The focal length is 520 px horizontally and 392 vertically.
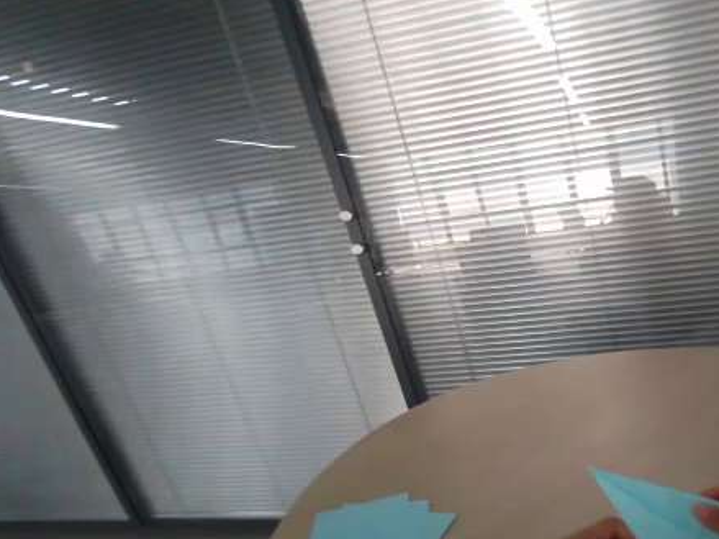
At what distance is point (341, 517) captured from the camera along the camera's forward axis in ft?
1.945

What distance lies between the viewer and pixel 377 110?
126.8 centimetres

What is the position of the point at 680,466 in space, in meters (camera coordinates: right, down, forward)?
(0.356, 0.300, 0.505)

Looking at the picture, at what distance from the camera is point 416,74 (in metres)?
1.192

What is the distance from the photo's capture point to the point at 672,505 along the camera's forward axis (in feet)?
1.057

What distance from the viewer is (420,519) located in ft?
1.755

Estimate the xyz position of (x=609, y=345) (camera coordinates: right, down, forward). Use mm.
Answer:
(572, 233, 1107)

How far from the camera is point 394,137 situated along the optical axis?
1265 mm

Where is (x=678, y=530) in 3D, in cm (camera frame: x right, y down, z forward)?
(22.1, 24.9, 31.3)

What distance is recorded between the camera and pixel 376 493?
0.632m

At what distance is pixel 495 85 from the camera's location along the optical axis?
111.5 cm

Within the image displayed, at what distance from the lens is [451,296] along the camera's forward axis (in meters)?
1.339
